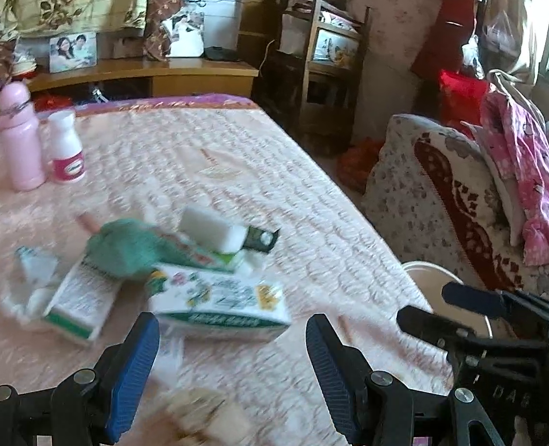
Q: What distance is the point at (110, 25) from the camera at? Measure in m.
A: 1.104 m.
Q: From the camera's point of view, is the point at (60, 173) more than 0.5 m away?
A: No.
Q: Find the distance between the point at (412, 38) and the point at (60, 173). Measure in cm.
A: 181.3 cm.
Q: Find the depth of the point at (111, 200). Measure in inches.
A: 14.1 in.
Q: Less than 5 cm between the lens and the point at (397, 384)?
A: No.
